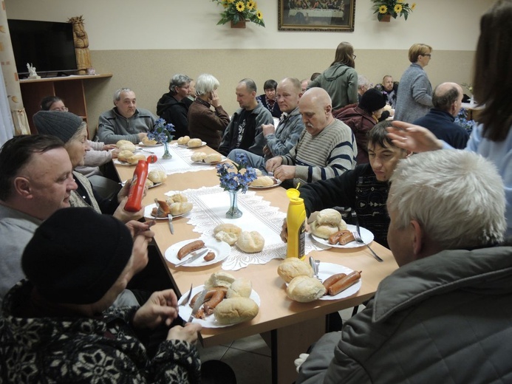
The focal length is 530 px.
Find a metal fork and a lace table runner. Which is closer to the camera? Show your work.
Metal fork: pixel (362, 241), depth ~ 187.0 cm
Lace table runner: pixel (248, 221), depth ~ 210.2 cm
Depths: 187.0 < 210.2
Closer: metal fork
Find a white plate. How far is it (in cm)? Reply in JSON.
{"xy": [210, 317], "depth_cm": 152.2}
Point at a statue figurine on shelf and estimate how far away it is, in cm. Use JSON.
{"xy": [80, 45], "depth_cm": 461.9}
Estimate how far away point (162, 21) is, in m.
5.17
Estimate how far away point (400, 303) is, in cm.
113.1
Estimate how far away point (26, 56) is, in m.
4.10
